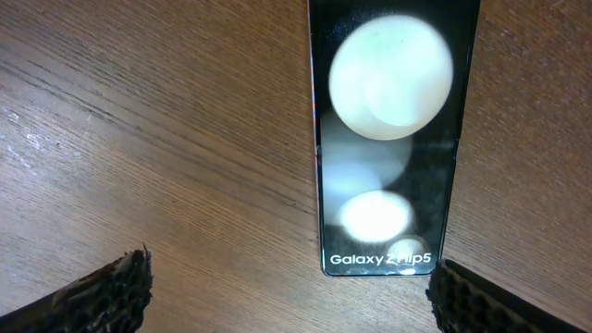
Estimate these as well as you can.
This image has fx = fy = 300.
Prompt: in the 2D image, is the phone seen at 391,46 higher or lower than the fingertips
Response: higher

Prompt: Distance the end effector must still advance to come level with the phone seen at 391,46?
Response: 7.3 cm

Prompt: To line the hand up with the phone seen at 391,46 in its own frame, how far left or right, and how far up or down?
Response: right: 4.3 cm; up: 6.2 cm

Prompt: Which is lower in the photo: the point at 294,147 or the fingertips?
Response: the fingertips

